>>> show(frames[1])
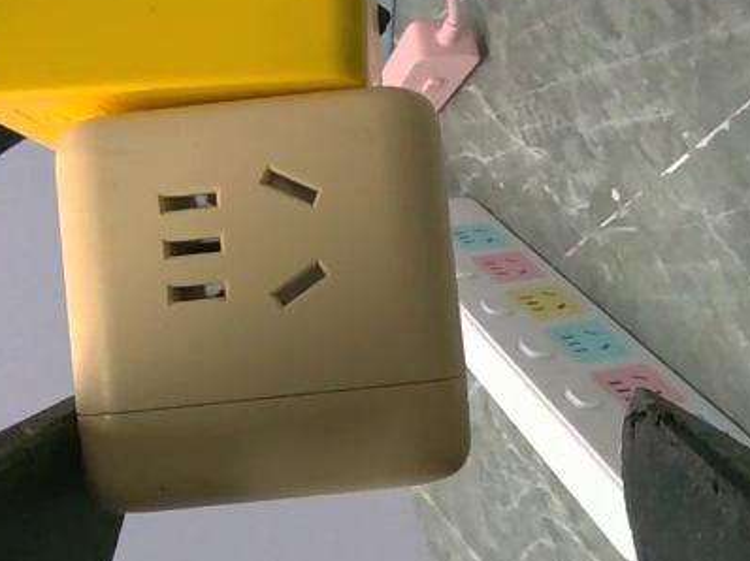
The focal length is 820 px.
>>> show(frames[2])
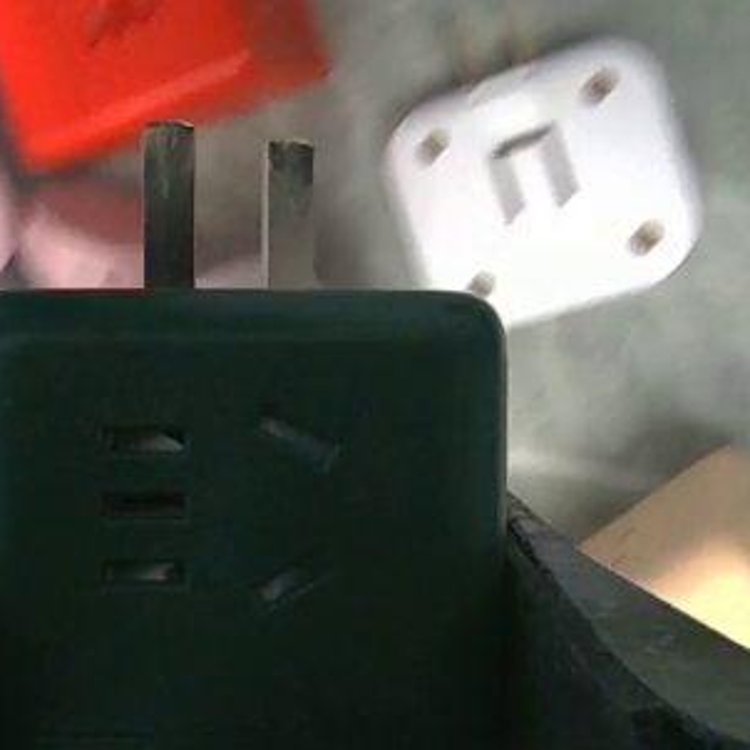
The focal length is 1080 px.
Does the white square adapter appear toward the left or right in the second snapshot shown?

right

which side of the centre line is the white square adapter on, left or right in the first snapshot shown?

left

